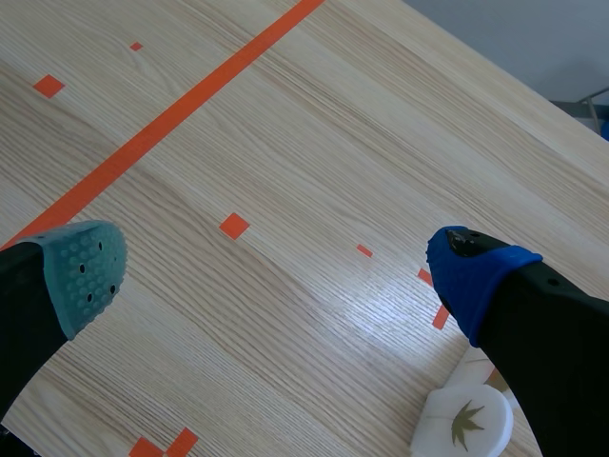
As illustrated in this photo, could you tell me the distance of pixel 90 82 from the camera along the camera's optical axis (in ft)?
1.15

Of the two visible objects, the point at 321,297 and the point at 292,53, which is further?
the point at 292,53

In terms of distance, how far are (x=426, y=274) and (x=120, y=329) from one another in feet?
0.88

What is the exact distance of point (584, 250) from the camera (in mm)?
410

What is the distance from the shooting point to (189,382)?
279mm

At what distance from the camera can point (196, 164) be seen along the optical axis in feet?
1.12

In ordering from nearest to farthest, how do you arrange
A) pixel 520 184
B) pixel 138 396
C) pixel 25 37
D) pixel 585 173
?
pixel 138 396, pixel 25 37, pixel 520 184, pixel 585 173

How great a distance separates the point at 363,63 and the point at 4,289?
0.43 metres

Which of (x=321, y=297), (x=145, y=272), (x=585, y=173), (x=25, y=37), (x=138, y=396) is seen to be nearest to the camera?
(x=138, y=396)

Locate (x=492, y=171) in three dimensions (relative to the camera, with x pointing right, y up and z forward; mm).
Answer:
(207, 62, 420)

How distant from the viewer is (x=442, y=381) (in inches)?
12.71

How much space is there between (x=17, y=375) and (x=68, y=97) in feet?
1.13

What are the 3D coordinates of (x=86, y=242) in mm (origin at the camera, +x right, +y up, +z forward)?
(-55, -4, 91)

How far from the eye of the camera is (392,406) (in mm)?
306

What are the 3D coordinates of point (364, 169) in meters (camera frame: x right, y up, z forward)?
(0.056, 0.058, 0.383)

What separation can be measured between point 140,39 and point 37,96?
11.4 cm

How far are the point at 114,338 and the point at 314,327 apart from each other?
0.15 metres

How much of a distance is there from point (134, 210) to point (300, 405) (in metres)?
0.21

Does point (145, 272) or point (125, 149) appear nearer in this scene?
point (145, 272)

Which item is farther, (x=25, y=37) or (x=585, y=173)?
(x=585, y=173)

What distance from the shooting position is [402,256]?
1.171 feet

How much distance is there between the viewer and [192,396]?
27.6cm

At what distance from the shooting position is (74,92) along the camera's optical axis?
0.34 meters
